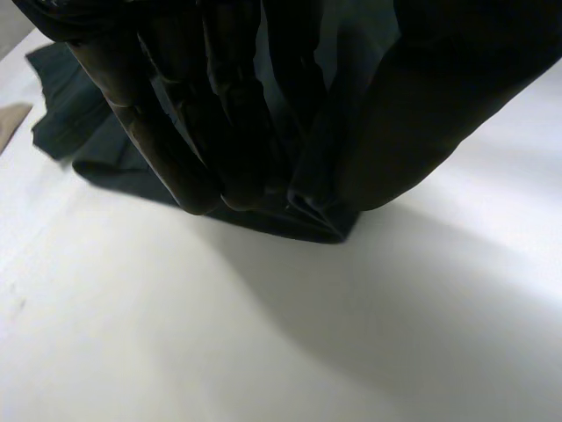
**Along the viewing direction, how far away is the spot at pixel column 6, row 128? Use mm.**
380 mm

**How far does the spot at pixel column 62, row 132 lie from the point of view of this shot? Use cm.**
30 cm

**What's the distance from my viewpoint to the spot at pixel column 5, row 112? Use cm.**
39 cm

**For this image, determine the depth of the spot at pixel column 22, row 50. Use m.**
0.57 m

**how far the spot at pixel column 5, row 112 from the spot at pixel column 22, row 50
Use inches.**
11 in

